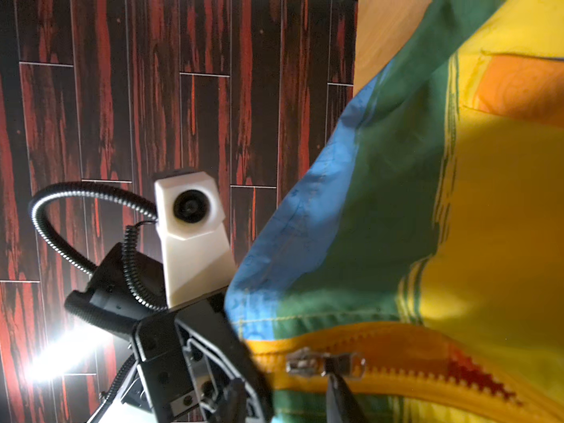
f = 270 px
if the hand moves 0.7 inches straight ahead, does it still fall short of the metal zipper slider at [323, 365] No.
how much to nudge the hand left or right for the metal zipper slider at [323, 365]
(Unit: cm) Right: 1.6 centimeters.
